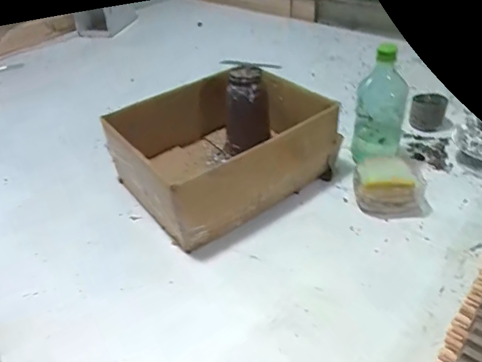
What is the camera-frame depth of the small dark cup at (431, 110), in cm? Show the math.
Edge pixels: (409, 112), (445, 112)
True span across the view ≈ 7.2 cm
Apparent span = 445 - 409 = 36 px
Focal length ≈ 430 px
Distance from the camera = focal length · true span / apparent span = 430 · 7.2 / 36 = 86.0 cm
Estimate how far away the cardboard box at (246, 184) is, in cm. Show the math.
Edge pixels: (126, 187), (340, 104)
True span across the view ≈ 38.8 cm
Apparent span = √((340 - 126)² + (187 - 104)²) = 230 px
Distance from the camera = focal length · true span / apparent span = 430 · 38.8 / 230 = 72.5 cm
